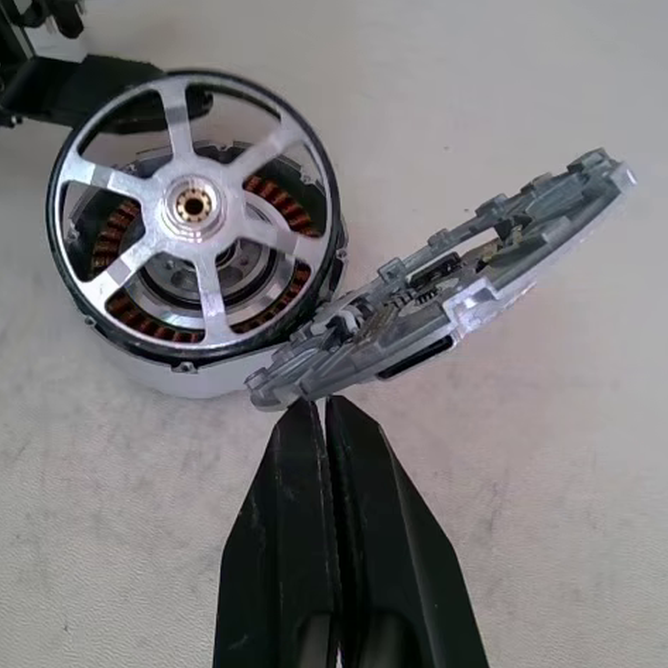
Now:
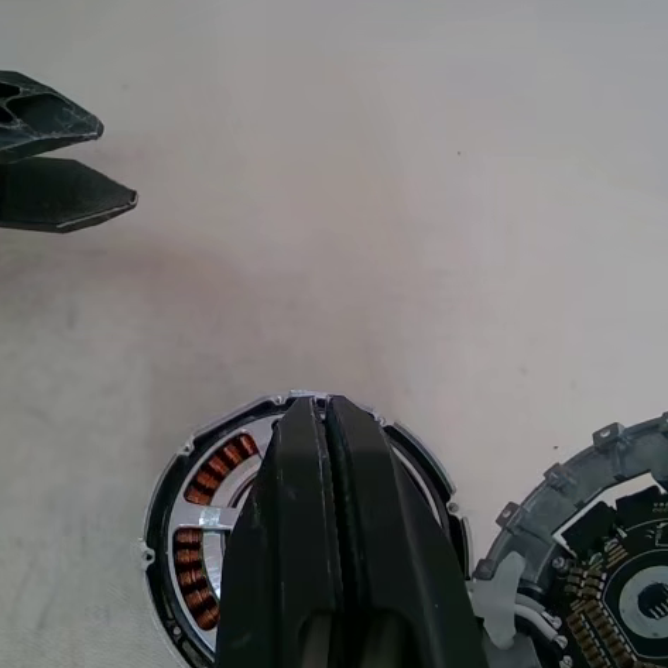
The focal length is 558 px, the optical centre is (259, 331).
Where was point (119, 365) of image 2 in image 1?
hidden
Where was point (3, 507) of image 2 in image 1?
out of view
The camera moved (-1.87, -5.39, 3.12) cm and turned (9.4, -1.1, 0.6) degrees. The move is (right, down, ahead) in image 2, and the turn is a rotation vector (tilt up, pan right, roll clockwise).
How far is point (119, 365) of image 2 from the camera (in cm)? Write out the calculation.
In image 1: hidden, so can't triangulate
Estimated depth ≈ 22.2 cm
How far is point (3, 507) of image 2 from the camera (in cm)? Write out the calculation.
In image 1: out of view, so can't triangulate
Estimated depth ≈ 18.7 cm
